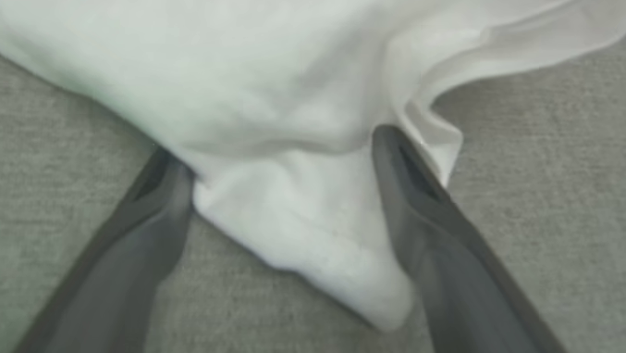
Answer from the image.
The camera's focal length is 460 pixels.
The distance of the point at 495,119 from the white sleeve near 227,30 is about 73mm.
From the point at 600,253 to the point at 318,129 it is 75mm.
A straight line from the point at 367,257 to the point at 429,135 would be 30mm long.
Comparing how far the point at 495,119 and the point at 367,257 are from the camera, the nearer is the point at 367,257.
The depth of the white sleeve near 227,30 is 84mm.
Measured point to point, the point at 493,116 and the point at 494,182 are 19mm apart.
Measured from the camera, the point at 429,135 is 100mm away.
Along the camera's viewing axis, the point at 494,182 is 111mm out.
